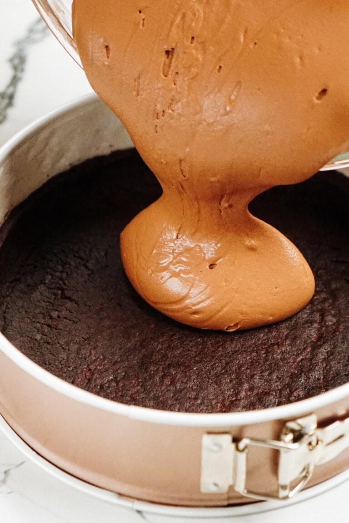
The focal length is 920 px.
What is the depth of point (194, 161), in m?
0.536
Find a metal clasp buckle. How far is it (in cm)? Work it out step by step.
Location: (287, 461)
Edges: (238, 491), (314, 434)
Size in the image = √((314 - 238)² + (491 - 434)²) = 95 px
True size ≈ 5.2 cm
Depth = focal length × true size / size in the image = 920 × 5.2 / 95 = 50.4 cm
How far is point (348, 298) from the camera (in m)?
0.650
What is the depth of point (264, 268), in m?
0.608
